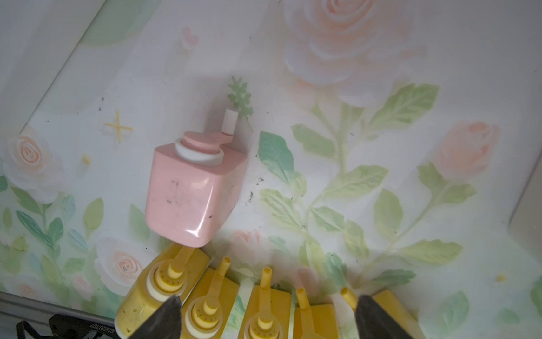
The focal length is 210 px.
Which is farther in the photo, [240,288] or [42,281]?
[42,281]

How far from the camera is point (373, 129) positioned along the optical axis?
19.1cm

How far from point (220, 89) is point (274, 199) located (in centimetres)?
11.3

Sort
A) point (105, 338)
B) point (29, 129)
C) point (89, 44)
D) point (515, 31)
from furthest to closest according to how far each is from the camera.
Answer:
point (105, 338) > point (29, 129) > point (89, 44) > point (515, 31)

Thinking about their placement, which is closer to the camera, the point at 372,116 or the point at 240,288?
the point at 372,116

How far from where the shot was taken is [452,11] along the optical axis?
16.3cm

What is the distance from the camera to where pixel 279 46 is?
0.611ft

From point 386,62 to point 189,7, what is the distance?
0.169 metres

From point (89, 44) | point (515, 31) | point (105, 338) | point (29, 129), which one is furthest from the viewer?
point (105, 338)

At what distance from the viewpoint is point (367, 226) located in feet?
0.703

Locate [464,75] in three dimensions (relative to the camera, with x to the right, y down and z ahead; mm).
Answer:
(149, -67, 171)

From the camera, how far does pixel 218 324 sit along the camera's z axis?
0.196 meters

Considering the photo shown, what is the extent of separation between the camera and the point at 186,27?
0.635ft

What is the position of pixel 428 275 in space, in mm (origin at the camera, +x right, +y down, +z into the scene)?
(164, 103, 217)

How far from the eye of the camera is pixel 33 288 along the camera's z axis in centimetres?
33.3

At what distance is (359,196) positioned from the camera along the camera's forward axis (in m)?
0.208

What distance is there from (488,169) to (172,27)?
297mm

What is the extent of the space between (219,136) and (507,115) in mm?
234

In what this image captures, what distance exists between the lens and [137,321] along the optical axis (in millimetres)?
184

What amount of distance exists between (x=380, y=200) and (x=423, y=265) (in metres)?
0.083

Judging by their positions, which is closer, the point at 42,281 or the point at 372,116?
the point at 372,116

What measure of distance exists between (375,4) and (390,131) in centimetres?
9.1

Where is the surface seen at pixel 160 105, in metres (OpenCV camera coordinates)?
(-0.110, -0.058, 0.215)
